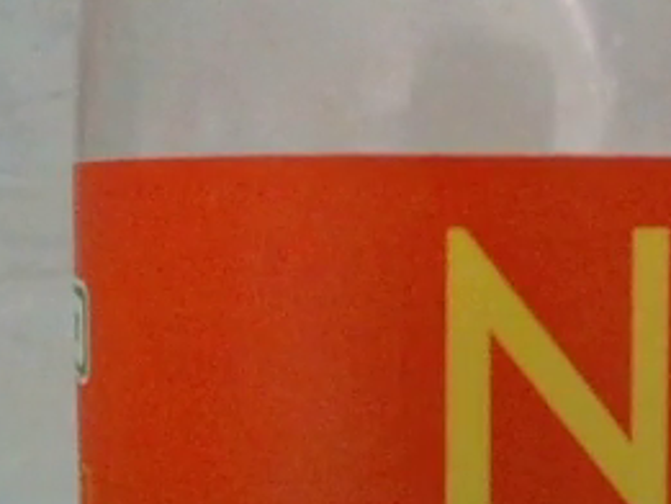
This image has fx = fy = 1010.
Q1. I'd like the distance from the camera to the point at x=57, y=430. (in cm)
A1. 45.5 cm.

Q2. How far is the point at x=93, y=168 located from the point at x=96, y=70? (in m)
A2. 0.008 m.

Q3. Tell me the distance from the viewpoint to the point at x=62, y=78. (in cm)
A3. 53.1 cm.

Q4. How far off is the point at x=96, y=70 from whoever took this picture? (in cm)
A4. 7.3 cm.

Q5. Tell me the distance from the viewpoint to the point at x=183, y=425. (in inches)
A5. 2.4 in.

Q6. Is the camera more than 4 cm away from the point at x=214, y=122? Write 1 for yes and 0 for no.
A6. 1

